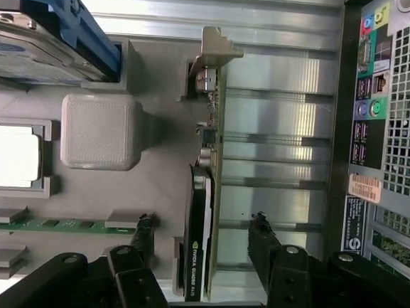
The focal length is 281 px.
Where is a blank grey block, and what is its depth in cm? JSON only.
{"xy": [100, 131], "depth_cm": 10.3}
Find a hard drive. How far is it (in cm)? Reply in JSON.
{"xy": [27, 44], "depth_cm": 12.2}
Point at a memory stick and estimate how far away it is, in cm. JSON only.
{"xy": [48, 224], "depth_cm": 22.8}
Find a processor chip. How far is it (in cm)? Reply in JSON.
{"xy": [13, 158], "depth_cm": 22.6}
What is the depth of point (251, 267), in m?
0.258
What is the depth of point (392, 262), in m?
0.206
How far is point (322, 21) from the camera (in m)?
0.248
